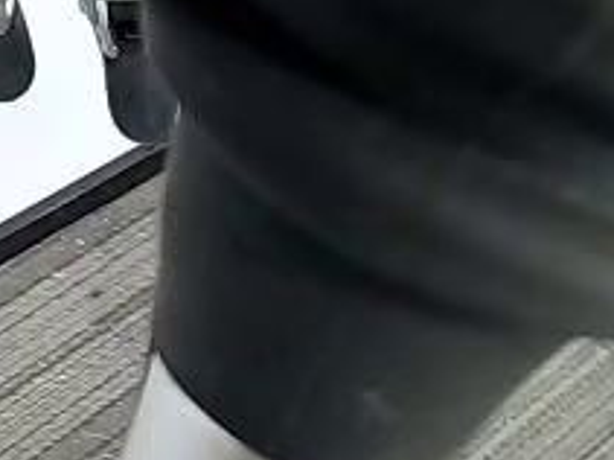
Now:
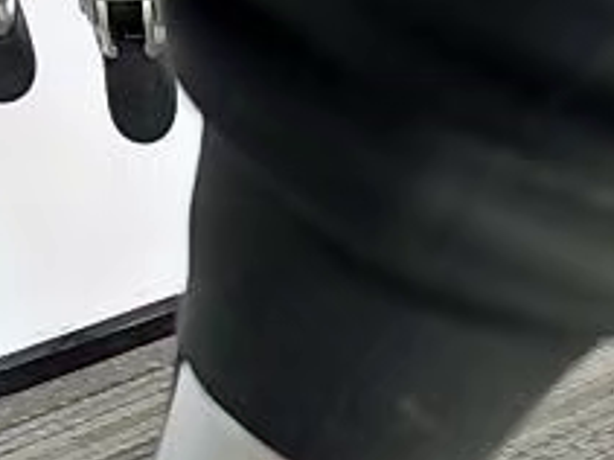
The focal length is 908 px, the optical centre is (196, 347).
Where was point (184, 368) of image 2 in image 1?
on the gripper
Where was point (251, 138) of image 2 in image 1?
on the gripper
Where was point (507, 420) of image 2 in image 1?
on the gripper
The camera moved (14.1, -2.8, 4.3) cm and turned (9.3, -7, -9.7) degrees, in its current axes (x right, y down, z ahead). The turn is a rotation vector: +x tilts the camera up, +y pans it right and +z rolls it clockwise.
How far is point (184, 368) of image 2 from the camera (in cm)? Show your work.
In image 1: it moves with the camera, so can't triangulate
Depth by eye ≈ 8.6 cm
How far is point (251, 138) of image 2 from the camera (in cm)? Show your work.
In image 1: it moves with the camera, so can't triangulate
Depth by eye ≈ 6.5 cm
